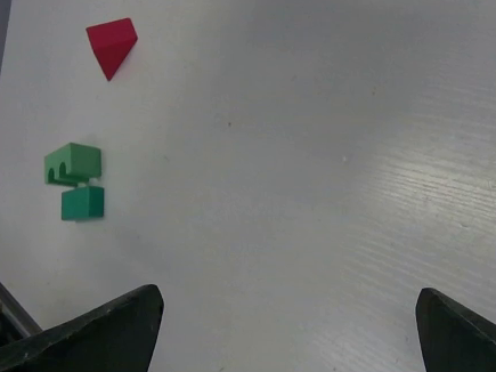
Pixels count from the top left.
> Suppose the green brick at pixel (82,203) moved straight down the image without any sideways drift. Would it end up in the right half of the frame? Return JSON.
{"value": "no"}
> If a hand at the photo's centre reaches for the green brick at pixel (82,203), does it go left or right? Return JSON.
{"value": "left"}
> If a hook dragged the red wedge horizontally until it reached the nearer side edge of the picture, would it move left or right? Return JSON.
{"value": "left"}
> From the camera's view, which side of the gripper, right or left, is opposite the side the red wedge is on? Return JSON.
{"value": "right"}
